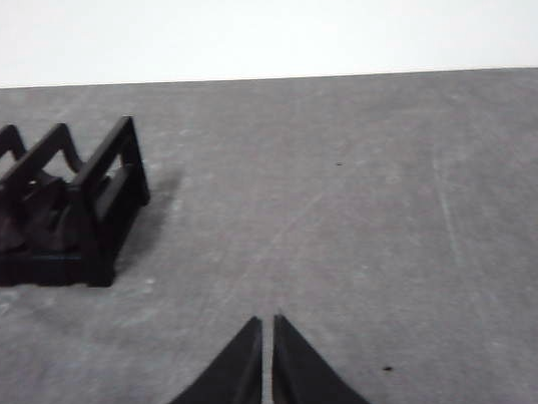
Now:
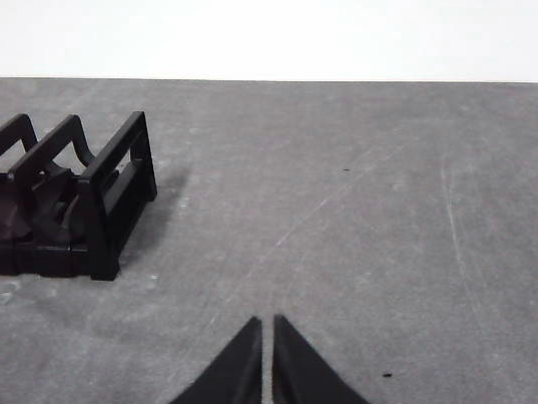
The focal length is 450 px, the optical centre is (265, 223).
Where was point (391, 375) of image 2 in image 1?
[391, 368]
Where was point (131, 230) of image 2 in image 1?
[126, 235]
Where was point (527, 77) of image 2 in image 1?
[516, 63]
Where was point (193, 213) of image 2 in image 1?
[188, 215]
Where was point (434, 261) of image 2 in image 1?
[430, 251]
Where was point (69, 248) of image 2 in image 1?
[63, 256]
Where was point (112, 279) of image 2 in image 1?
[109, 285]
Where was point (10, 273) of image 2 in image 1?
[6, 284]
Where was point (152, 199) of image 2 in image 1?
[145, 204]
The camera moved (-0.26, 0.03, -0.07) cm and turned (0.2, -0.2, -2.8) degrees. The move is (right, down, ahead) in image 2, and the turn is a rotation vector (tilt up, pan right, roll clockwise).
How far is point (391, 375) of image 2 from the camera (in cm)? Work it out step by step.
In image 1: (391, 368)
Lens distortion: small
With the camera's turn undone = (391, 368) rotated by (-0.2, 0.2, 2.8) degrees = (386, 376)
Disparity in x = 386 − 391 = -5 px, too small to triangulate
Depth by eye ≈ 24.8 cm
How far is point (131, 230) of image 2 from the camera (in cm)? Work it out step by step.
In image 1: (126, 235)
Lens distortion: small
With the camera's turn undone = (126, 235) rotated by (-0.2, 0.2, 2.8) degrees = (127, 230)
Disparity in x = 127 − 131 = -4 px, too small to triangulate
Depth by eye ≈ 35.9 cm
